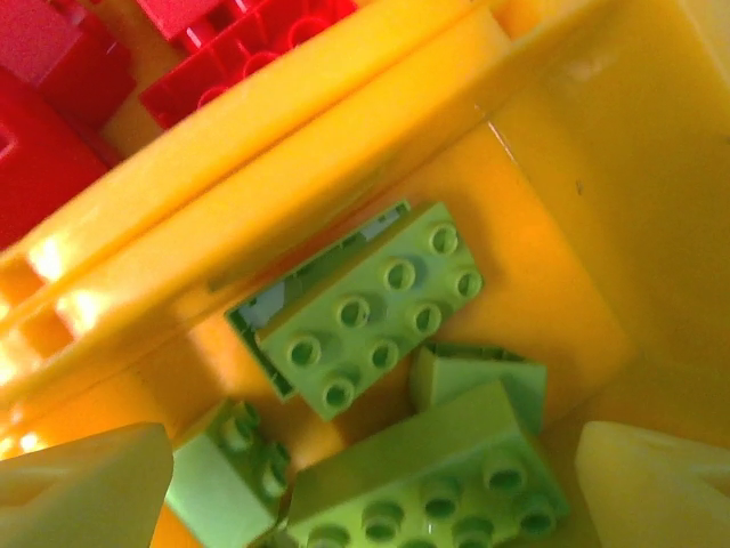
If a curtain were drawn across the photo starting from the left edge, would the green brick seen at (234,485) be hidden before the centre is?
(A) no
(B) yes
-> (B) yes
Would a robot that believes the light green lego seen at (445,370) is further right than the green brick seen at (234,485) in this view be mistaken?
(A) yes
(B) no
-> (B) no
